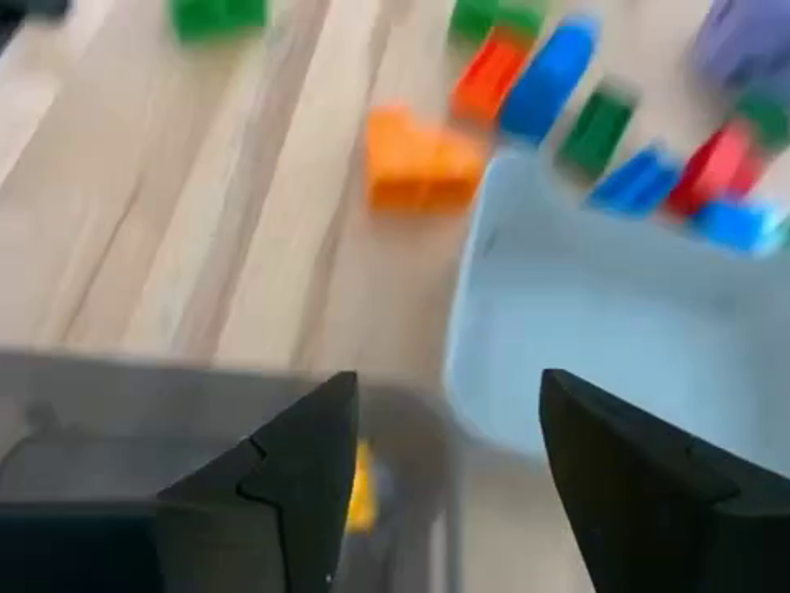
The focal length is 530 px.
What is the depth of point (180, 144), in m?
0.32
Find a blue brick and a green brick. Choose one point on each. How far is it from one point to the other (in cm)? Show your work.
Blue brick: pixel (537, 98), depth ≈ 32.7 cm
Green brick: pixel (596, 134), depth ≈ 34.3 cm
Gap in the image plane ≈ 4.6 cm
Depth gap = 34.3 − 32.7 = 1.6 cm
Straight-line distance = √(gap in the image plane² + depth gap²) = √(4.6² + 1.6²) = 4.9 cm
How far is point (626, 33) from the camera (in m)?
0.43
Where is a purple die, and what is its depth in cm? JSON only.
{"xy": [776, 43], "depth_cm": 36.2}
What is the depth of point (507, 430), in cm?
26.7
